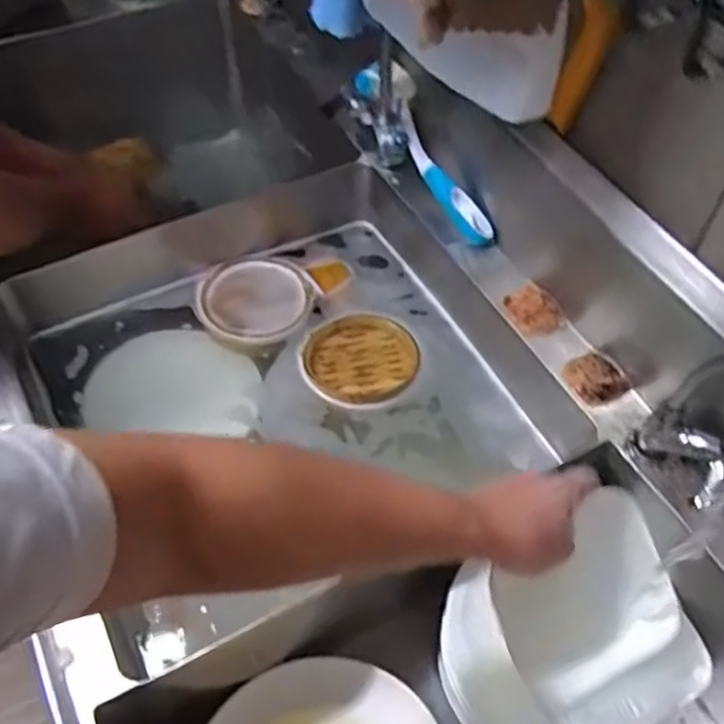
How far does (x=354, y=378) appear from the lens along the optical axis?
913 mm

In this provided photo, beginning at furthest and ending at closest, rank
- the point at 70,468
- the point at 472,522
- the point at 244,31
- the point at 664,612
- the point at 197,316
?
the point at 244,31 > the point at 197,316 > the point at 664,612 > the point at 472,522 > the point at 70,468

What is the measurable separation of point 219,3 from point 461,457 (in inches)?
35.12

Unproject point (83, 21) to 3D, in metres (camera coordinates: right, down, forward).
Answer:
(-0.470, -0.570, 1.261)

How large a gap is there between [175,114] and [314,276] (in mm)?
628

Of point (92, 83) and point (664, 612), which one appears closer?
point (664, 612)

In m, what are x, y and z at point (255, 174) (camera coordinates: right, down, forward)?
(-0.185, -0.326, 1.283)

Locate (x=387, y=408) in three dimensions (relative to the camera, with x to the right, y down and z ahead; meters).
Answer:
(0.032, 0.060, 0.863)

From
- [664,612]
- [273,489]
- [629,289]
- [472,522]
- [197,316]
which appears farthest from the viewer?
[197,316]

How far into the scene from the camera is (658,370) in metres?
0.729

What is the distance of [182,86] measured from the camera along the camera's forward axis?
1410 millimetres

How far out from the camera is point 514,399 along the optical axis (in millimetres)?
830

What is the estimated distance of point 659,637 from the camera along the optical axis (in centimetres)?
57.2

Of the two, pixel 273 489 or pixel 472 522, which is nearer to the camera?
pixel 273 489

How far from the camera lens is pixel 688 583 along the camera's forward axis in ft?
2.031

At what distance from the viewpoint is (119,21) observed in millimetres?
1277

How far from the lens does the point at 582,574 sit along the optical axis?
552 mm

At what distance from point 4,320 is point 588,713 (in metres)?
0.781

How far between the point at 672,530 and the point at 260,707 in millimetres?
445

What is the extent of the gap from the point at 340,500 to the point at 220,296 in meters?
0.596

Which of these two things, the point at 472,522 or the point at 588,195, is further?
the point at 588,195

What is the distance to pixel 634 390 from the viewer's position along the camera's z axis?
2.434 feet

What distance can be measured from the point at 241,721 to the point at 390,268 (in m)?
0.607
